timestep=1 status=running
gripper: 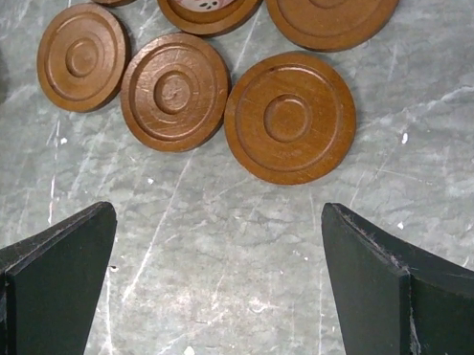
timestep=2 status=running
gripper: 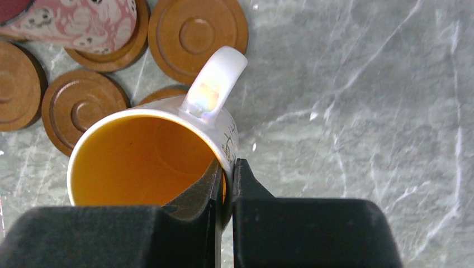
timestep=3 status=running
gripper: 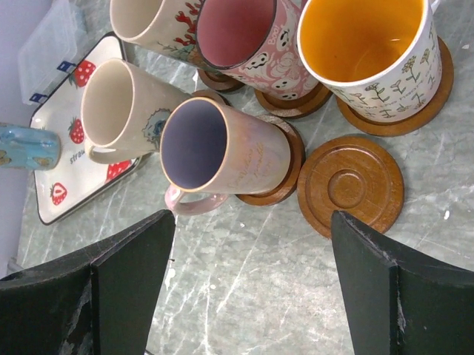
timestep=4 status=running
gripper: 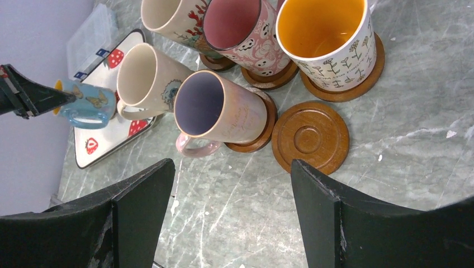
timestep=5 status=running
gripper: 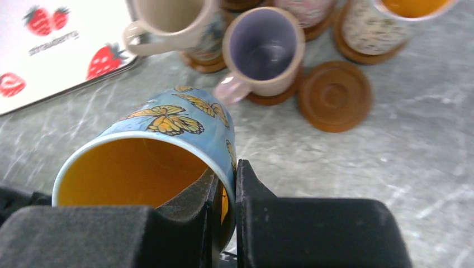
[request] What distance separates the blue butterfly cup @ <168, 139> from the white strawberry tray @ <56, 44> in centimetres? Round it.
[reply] about 50 cm
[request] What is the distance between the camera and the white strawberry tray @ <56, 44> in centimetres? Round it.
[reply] about 45 cm
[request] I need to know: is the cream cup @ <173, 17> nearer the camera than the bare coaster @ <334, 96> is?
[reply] yes
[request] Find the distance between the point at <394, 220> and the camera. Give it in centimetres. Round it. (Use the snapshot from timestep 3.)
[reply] about 29 cm
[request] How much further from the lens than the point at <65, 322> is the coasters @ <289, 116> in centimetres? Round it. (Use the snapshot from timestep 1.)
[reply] about 24 cm
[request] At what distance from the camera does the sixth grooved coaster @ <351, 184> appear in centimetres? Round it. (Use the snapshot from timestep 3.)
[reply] about 32 cm
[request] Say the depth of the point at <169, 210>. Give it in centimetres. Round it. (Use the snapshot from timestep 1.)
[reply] about 39 cm
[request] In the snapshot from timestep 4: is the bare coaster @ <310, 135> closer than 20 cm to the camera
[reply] no
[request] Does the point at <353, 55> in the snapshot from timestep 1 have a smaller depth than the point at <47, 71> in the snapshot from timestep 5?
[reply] yes
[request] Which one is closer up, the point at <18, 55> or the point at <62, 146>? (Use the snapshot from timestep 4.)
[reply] the point at <18, 55>
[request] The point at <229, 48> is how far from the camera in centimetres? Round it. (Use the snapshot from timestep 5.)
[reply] about 27 cm
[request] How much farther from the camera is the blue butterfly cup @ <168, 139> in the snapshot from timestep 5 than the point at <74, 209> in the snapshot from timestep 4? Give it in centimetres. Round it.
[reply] 3 cm
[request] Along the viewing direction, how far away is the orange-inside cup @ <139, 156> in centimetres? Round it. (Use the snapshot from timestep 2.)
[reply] about 18 cm
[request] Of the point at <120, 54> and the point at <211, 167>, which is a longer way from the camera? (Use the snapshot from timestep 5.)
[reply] the point at <120, 54>
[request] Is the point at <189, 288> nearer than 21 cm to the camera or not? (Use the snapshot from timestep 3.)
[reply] no
